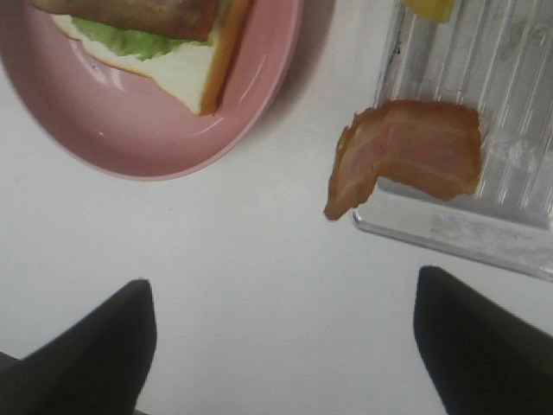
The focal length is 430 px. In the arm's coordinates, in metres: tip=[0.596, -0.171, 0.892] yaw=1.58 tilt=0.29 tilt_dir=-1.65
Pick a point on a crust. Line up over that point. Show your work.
Crust: pixel (231, 30)
Going straight down, the gripper lands at: (344, 164)
Gap right in the image: about -0.066 m
Gap up in the image: about 0.073 m
Image right, in the arm's axes = (cos(yaw), sin(yaw)) = (cos(1.58), sin(1.58)) = (-0.009, 1.000)
Image up, in the arm's axes = (-sin(yaw), cos(yaw)) = (-1.000, -0.009)
Move = gap right * image right + gap up * image up = -0.066 * (-0.009, 1.000) + 0.073 * (-1.000, -0.009) = (-0.072, -0.067) m
Goal = tip + move = (0.596, -0.171) + (-0.072, -0.067) = (0.524, -0.238) m
Distance to move = sqrt((-0.072)^2 + (-0.067)^2) = 0.098 m
Lined up before the move (within 0.02 m)? 0.098 >= 0.02, so no
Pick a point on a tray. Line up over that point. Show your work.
Tray: pixel (486, 60)
Going straight down, the gripper lands at: (344, 164)
Gap right in the image: about 0.068 m
Gap up in the image: about 0.059 m
Image right, in the arm's axes = (cos(yaw), sin(yaw)) = (cos(1.58), sin(1.58)) = (-0.009, 1.000)
Image up, in the arm's axes = (-sin(yaw), cos(yaw)) = (-1.000, -0.009)
Move = gap right * image right + gap up * image up = 0.068 * (-0.009, 1.000) + 0.059 * (-1.000, -0.009) = (-0.060, 0.067) m
Goal = tip + move = (0.596, -0.171) + (-0.060, 0.067) = (0.536, -0.104) m
Distance to move = sqrt((-0.060)^2 + 0.067^2) = 0.090 m
Lined up before the move (within 0.02 m)? 0.090 >= 0.02, so no
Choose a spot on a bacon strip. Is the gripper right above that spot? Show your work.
Bacon strip: pixel (419, 144)
Going straight down, the gripper lands at: (344, 164)
Gap right in the image: about 0.040 m
Gap up in the image: about 0.017 m
Image right, in the arm's axes = (cos(yaw), sin(yaw)) = (cos(1.58), sin(1.58)) = (-0.009, 1.000)
Image up, in the arm's axes = (-sin(yaw), cos(yaw)) = (-1.000, -0.009)
Move = gap right * image right + gap up * image up = 0.040 * (-0.009, 1.000) + 0.017 * (-1.000, -0.009) = (-0.017, 0.040) m
Goal = tip + move = (0.596, -0.171) + (-0.017, 0.040) = (0.579, -0.131) m
Distance to move = sqrt((-0.017)^2 + 0.040^2) = 0.043 m
Lined up (within 0.02 m)? 0.043 >= 0.02, so no
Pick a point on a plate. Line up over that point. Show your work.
Plate: pixel (108, 114)
Going straight down, the gripper lands at: (344, 164)
Gap right in the image: about -0.160 m
Gap up in the image: about 0.019 m
Image right, in the arm's axes = (cos(yaw), sin(yaw)) = (cos(1.58), sin(1.58)) = (-0.009, 1.000)
Image up, in the arm's axes = (-sin(yaw), cos(yaw)) = (-1.000, -0.009)
Move = gap right * image right + gap up * image up = -0.160 * (-0.009, 1.000) + 0.019 * (-1.000, -0.009) = (-0.018, -0.160) m
Goal = tip + move = (0.596, -0.171) + (-0.018, -0.160) = (0.578, -0.331) m
Distance to move = sqrt((-0.018)^2 + (-0.160)^2) = 0.161 m
Lined up before the move (within 0.02 m)? 0.161 >= 0.02, so no
